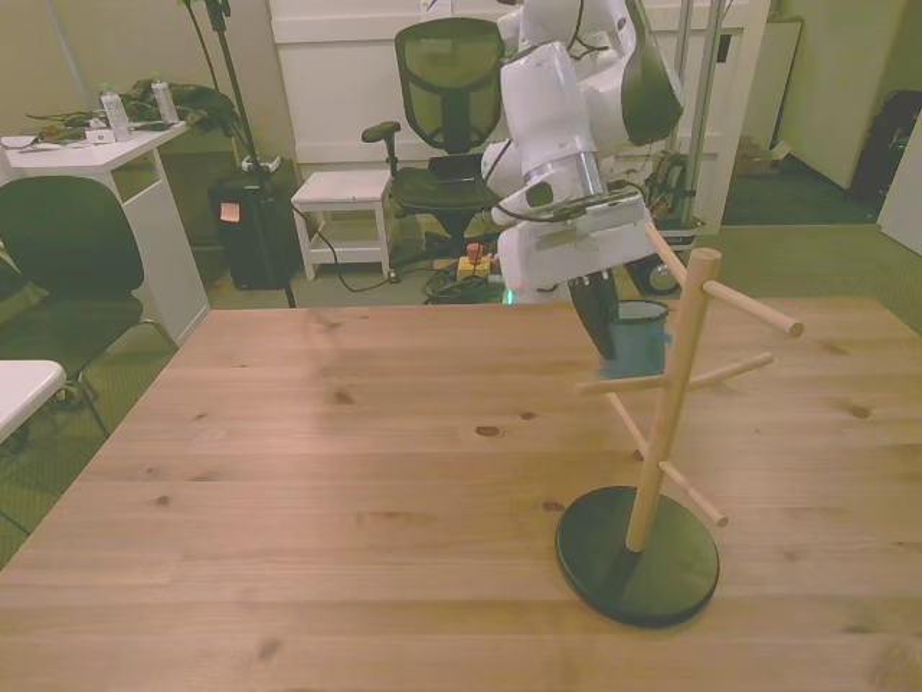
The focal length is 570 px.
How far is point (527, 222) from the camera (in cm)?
58.5
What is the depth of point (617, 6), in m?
0.675
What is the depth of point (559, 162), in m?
0.592
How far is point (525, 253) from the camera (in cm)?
58.9
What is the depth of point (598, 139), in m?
0.656
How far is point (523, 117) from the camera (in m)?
0.600
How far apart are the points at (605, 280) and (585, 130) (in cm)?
16.2
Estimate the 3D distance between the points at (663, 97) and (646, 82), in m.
0.025
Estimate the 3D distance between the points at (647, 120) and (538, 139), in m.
0.128
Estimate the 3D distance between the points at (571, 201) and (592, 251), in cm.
6.1
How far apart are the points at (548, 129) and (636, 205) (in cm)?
14.0
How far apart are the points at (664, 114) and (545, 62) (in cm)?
14.5
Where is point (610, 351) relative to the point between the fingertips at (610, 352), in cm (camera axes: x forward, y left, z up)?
-1.3, 0.4, 0.2
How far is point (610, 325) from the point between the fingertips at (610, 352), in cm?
3.3
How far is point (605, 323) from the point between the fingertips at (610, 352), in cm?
3.6
